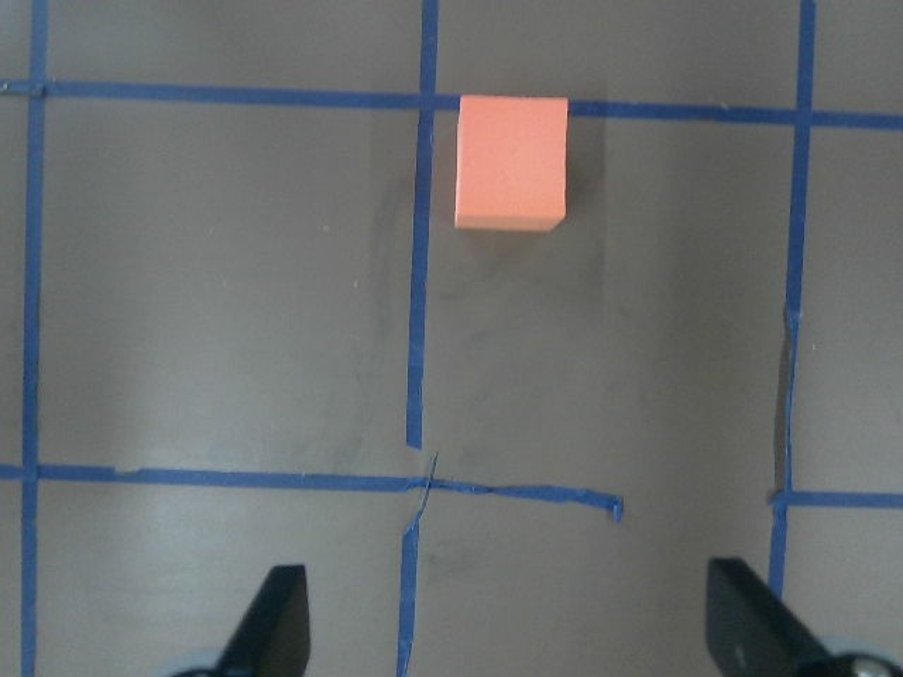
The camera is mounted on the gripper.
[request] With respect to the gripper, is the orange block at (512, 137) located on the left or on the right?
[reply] right
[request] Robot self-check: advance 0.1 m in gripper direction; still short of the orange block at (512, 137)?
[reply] Yes.
